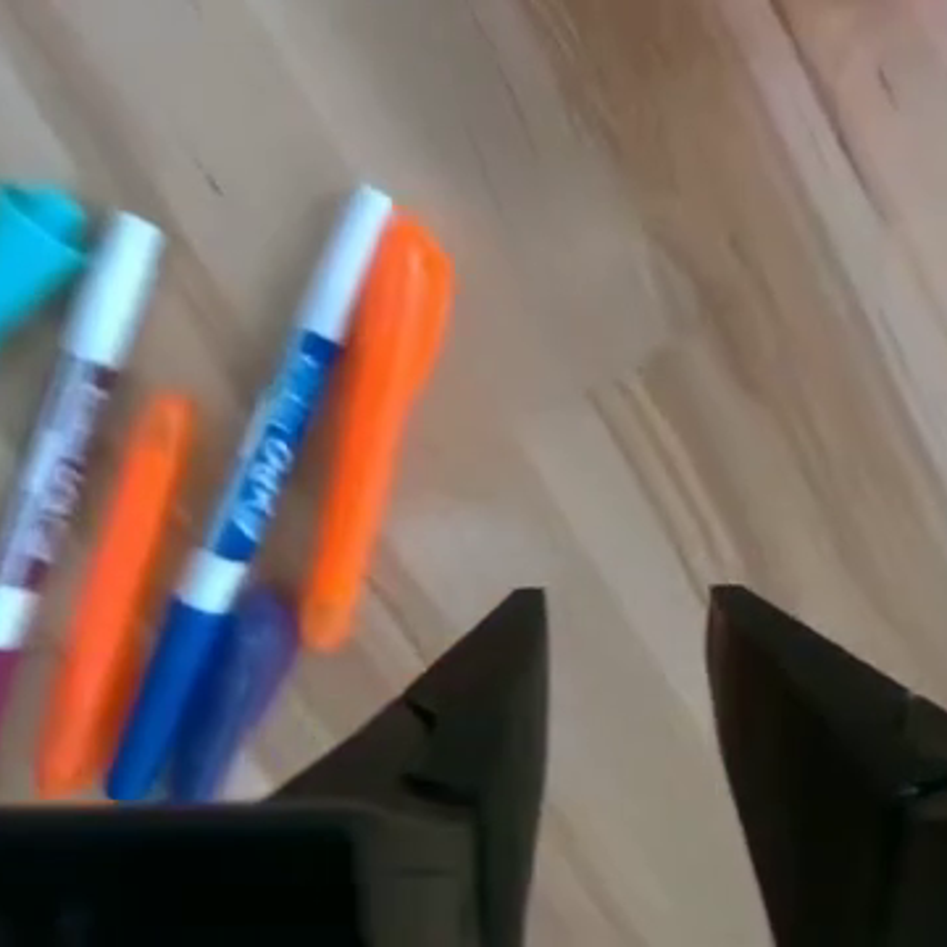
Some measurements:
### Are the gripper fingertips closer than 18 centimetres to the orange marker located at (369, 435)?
yes

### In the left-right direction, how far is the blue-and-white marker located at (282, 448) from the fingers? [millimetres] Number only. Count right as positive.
-64

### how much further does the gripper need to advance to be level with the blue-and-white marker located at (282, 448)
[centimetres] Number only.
6.4

